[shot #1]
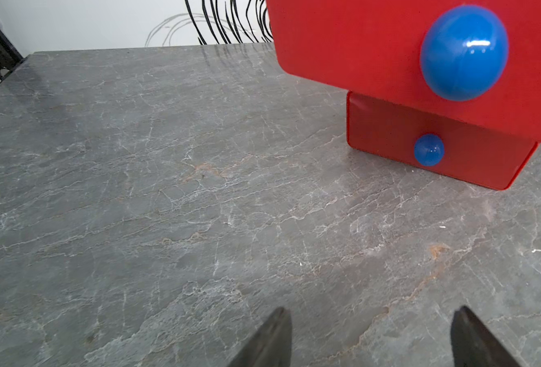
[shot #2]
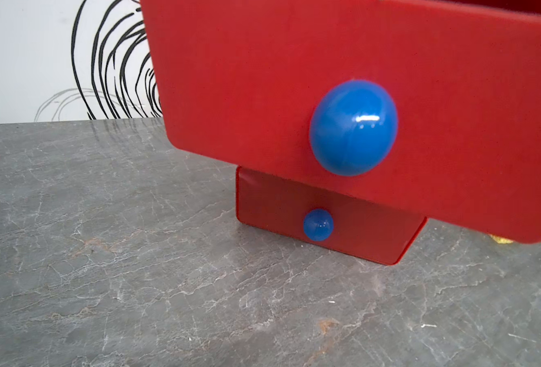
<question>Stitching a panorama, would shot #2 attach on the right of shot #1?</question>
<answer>Yes.</answer>
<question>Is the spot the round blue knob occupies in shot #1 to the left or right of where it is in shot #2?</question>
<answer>Right.</answer>
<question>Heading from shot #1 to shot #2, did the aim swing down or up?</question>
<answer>Up.</answer>
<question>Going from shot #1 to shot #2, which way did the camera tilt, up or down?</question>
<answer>Up.</answer>
